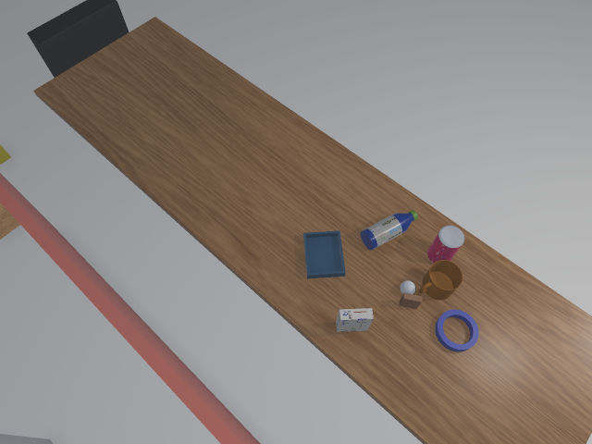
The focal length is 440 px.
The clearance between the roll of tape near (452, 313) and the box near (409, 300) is 5.8 centimeters.
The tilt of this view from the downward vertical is 29°.
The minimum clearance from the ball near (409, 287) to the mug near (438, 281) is 1.0 centimeters.
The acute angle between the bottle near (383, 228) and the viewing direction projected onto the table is 60°.
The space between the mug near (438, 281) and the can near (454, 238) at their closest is 1.6 centimeters.
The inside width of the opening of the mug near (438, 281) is 8.2 centimeters.
